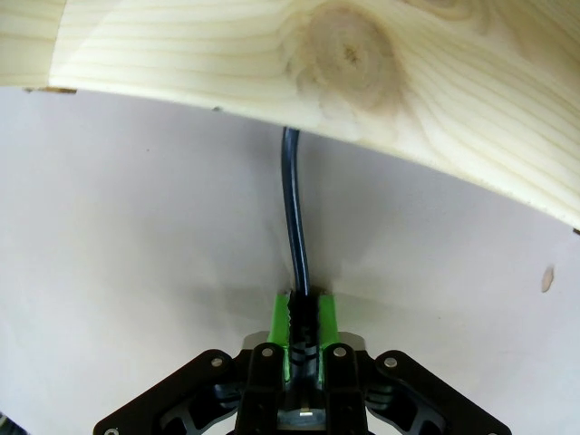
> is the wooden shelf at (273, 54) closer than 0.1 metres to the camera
Yes
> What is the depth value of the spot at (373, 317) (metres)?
It's roughly 0.159 metres from the lens.
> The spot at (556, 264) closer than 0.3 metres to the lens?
Yes
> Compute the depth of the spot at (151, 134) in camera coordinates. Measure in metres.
0.141 metres, roughly.
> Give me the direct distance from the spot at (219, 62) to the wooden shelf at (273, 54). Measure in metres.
Best guess: 0.012 metres.
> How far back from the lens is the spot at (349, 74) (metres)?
It's roughly 0.064 metres from the lens.
